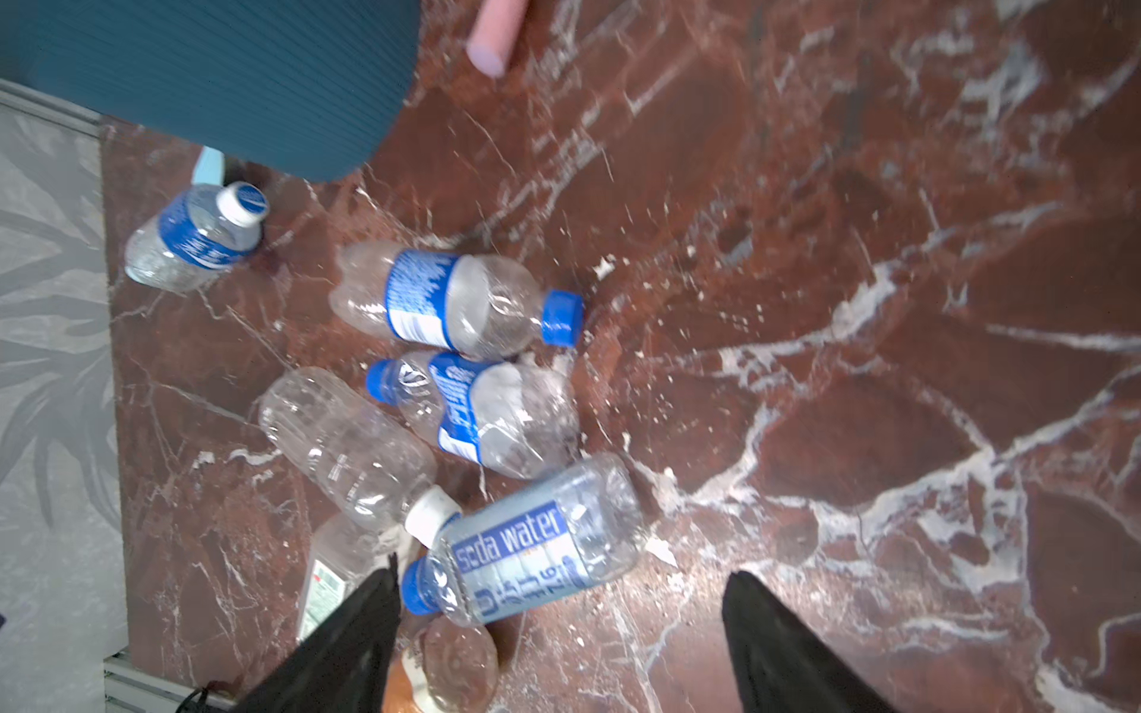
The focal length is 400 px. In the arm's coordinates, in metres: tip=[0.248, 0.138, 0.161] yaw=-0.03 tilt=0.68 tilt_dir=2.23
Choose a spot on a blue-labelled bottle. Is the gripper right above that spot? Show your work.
Blue-labelled bottle: pixel (548, 543)
Where the gripper would land: (671, 462)
Gap right in the image ≈ -0.049 m
Gap up in the image ≈ -0.030 m
Image right, in the arm's axes = (cos(yaw), sin(yaw)) = (cos(-0.03), sin(-0.03)) = (1.000, -0.030)
Image up, in the arm's axes = (-sin(yaw), cos(yaw)) = (0.030, 1.000)
Move = gap right * image right + gap up * image up = -0.049 * (1.000, -0.030) + (-0.030) * (0.030, 1.000) = (-0.050, -0.029) m
Target = tip + move = (0.248, 0.138) + (-0.050, -0.029) = (0.198, 0.109) m
Distance to move = sqrt((-0.050)^2 + (-0.029)^2) = 0.058 m
Lined up (within 0.02 m)? 0.058 >= 0.02, so no
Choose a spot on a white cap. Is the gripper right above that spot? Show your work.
White cap: pixel (429, 513)
Where the gripper would land: (671, 462)
Gap right in the image ≈ -0.141 m
Gap up in the image ≈ -0.033 m
Image right, in the arm's axes = (cos(yaw), sin(yaw)) = (cos(-0.03), sin(-0.03)) = (1.000, -0.030)
Image up, in the arm's axes = (-sin(yaw), cos(yaw)) = (0.030, 1.000)
Move = gap right * image right + gap up * image up = -0.141 * (1.000, -0.030) + (-0.033) * (0.030, 1.000) = (-0.142, -0.029) m
Target = tip + move = (0.248, 0.138) + (-0.142, -0.029) = (0.106, 0.109) m
Distance to move = sqrt((-0.142)^2 + (-0.029)^2) = 0.145 m
Lined up (within 0.02 m)? 0.145 >= 0.02, so no
